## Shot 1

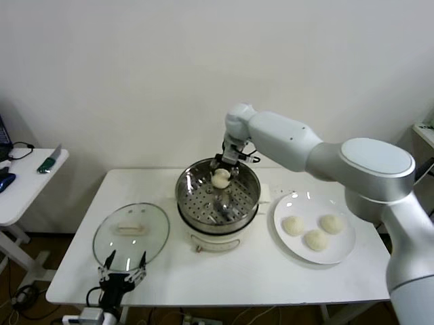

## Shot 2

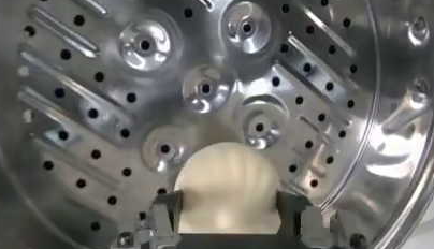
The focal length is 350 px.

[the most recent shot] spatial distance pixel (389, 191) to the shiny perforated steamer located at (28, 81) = 9.6 in
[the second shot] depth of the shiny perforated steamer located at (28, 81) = 8.4 in
